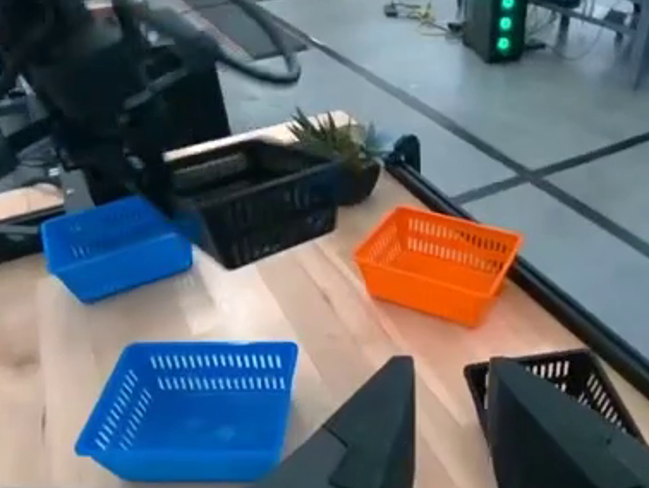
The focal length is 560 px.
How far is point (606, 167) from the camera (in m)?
2.636
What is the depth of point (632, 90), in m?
3.353
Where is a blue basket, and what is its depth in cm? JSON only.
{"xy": [184, 425], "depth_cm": 48.7}
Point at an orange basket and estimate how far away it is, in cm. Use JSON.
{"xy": [433, 258], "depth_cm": 64.9}
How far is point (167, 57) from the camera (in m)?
0.369
